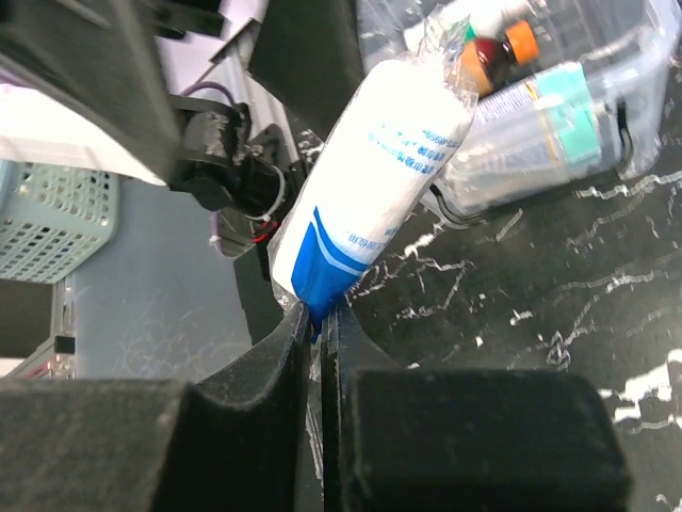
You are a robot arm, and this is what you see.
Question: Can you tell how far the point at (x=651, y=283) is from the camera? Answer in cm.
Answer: approximately 26.2 centimeters

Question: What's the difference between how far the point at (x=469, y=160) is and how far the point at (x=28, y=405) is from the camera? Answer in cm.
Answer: approximately 26.2 centimeters

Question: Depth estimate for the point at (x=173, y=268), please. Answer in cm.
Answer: approximately 57.1 centimeters

